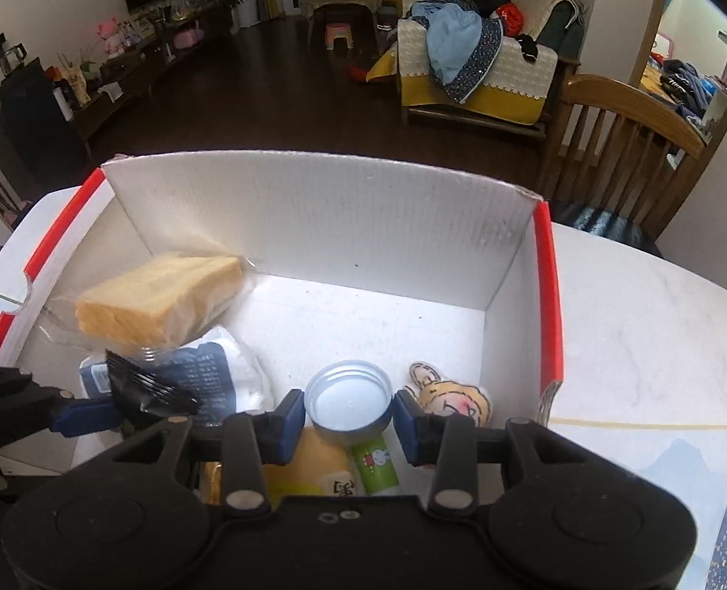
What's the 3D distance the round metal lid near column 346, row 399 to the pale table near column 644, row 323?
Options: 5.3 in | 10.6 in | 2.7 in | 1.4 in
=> 10.6 in
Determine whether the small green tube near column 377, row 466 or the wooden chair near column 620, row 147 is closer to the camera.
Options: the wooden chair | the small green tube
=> the small green tube
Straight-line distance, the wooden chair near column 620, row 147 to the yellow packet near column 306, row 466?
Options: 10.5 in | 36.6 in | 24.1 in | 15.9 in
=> 36.6 in
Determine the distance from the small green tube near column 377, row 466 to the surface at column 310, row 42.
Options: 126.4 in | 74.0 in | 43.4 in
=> 126.4 in
